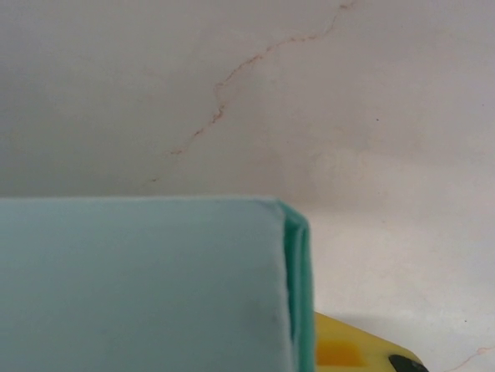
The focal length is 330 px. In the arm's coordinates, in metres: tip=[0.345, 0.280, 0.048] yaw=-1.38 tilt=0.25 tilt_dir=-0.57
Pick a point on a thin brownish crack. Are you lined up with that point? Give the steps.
Thin brownish crack: at (482, 350)
Where the gripper would land: (255, 265)
Error right in the picture ~ 0.111 m
Error up in the picture ~ -0.055 m
Picture right, in the arm's axes = (cos(yaw), sin(yaw)) = (cos(-1.38), sin(-1.38)) = (0.190, -0.982)
Picture up, in the arm's axes = (-sin(yaw), cos(yaw)) = (0.982, 0.190)
Move = error right * picture right + error up * picture up = 0.111 * (0.190, -0.982) + (-0.055) * (0.982, 0.190) = (-0.033, -0.119) m
Goal = tip + move = (0.345, 0.280) + (-0.033, -0.119) = (0.312, 0.161) m
Length of the move = sqrt((-0.033)**2 + (-0.119)**2) = 0.123 m
Lined up (within 0.02 m)? 0.123 >= 0.02, so no
